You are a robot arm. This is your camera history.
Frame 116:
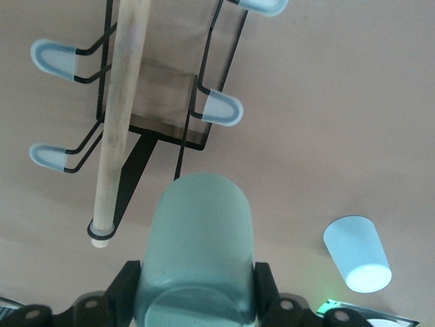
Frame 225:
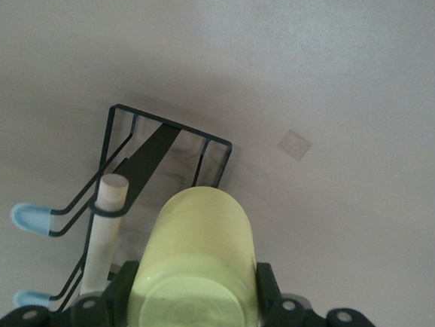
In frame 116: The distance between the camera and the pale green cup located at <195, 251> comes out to 12.8 cm.
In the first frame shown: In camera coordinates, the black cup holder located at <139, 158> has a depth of 29.8 cm.
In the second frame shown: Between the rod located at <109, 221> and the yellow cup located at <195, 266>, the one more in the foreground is the yellow cup.
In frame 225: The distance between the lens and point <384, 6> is 25.5 cm.
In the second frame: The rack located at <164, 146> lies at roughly 24.3 cm from the camera.
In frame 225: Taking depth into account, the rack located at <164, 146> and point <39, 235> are 24.7 cm apart.
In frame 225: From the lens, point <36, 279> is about 39.6 cm away.
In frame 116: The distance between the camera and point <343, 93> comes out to 32.3 cm.
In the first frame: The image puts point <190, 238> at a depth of 13.6 cm.
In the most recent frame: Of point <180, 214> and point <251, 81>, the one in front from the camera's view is point <180, 214>.
